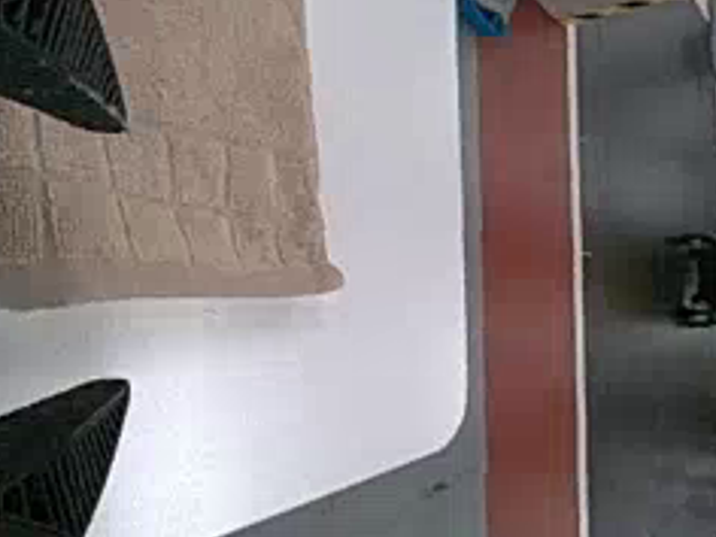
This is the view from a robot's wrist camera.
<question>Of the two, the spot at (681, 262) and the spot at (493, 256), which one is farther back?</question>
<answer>spot at (681, 262)</answer>
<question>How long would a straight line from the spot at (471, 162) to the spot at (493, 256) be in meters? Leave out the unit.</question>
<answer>0.34</answer>
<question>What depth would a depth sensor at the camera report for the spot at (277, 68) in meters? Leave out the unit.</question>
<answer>0.29</answer>
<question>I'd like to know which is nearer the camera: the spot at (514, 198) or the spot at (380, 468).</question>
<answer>spot at (380, 468)</answer>
